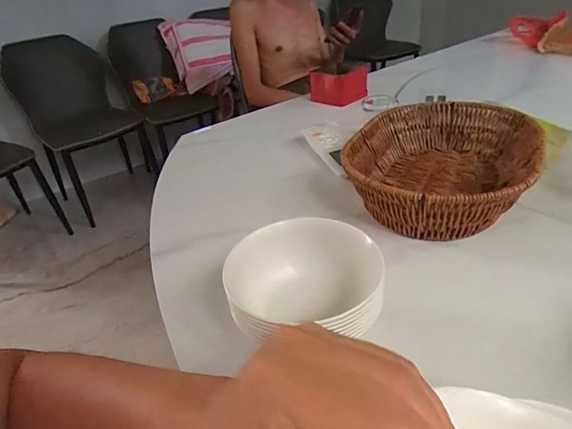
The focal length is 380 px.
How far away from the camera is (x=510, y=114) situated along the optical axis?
519 mm

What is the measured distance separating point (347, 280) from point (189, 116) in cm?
235.5

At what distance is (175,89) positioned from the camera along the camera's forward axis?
105.84 inches

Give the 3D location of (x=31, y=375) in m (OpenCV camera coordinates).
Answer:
(-0.175, 0.111, 0.264)

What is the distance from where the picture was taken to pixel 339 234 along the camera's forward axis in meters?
0.321

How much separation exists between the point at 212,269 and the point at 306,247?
0.405 feet

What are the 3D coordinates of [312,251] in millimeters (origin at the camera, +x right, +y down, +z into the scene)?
(22, 31, 324)

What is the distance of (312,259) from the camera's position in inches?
12.80

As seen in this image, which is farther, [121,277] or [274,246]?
[121,277]

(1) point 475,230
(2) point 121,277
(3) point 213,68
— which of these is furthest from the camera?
(3) point 213,68

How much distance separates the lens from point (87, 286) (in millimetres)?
1732

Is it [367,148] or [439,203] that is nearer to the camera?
[439,203]

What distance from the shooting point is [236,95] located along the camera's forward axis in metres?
2.528

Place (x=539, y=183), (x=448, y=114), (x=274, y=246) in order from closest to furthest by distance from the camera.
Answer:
(x=274, y=246), (x=539, y=183), (x=448, y=114)

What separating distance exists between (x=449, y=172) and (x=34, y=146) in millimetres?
2317

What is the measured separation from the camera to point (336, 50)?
1563 mm

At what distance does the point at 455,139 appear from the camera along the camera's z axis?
1.841 ft

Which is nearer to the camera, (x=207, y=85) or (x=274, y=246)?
(x=274, y=246)

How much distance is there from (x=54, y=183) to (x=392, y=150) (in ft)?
7.687

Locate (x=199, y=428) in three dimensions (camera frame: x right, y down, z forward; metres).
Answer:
(-0.038, 0.093, 0.168)

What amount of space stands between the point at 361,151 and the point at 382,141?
70 millimetres

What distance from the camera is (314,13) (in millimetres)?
1626

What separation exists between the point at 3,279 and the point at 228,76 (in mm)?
1675
